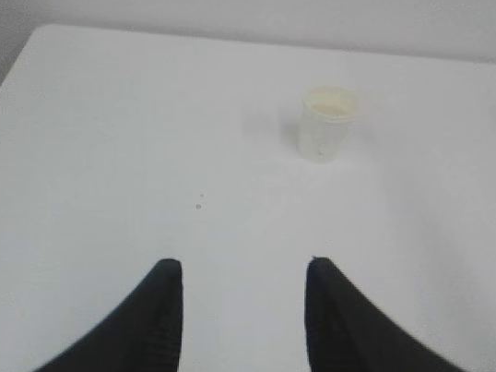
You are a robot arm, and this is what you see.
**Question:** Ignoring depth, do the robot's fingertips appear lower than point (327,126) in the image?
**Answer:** yes

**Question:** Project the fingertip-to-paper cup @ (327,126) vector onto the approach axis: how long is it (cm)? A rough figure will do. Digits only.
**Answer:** 35

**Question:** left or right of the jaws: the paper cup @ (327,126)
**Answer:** right

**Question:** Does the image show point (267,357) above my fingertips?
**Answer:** no

